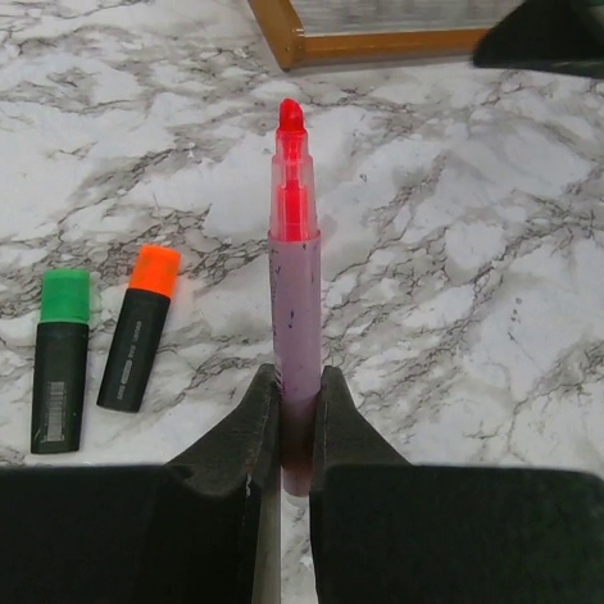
**If the picture were rotated 90 degrees clockwise, would the green-ended pen near <60, 355> appear below or above the pink pen near <294, 237>?**
Above.

**Which way in the image should the pink pen near <294, 237> be dragged so it ends up nearer the green-ended pen near <60, 355>, right or left?**
Left.

**In the OpenGL convention, where the camera looks down the negative z axis, which object has a z value nearer to zero, the green-ended pen near <60, 355> or the pink pen near <294, 237>?**
The pink pen.

**If a loop walks image rows from top to bottom, which of the pink pen near <294, 237> or the green-ended pen near <60, 355> does it hit first?**
The pink pen.

